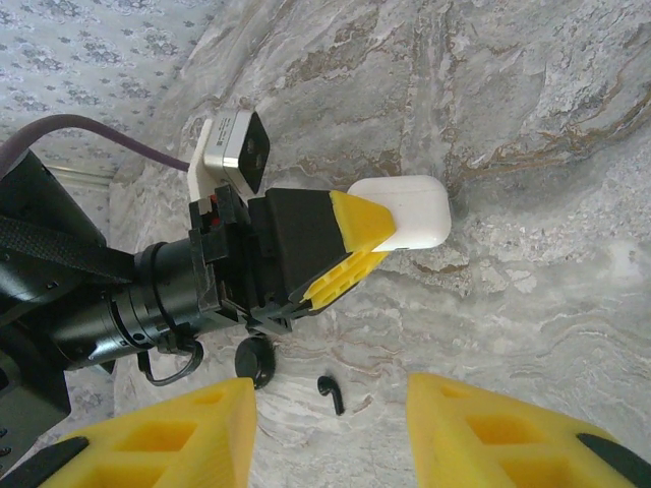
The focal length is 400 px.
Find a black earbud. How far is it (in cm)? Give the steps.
Position in the image: (336, 394)
Edge pixels: (322, 376), (342, 413)
Apparent size = √((342 − 322)² + (413 − 376)²) = 42 px
True size ≈ 3.1 cm
Distance from the camera = focal length × true size ÷ apparent size = 400 × 3.1 ÷ 42 = 29.5 cm
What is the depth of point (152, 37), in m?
0.571
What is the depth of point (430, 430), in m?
0.074
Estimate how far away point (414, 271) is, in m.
0.268
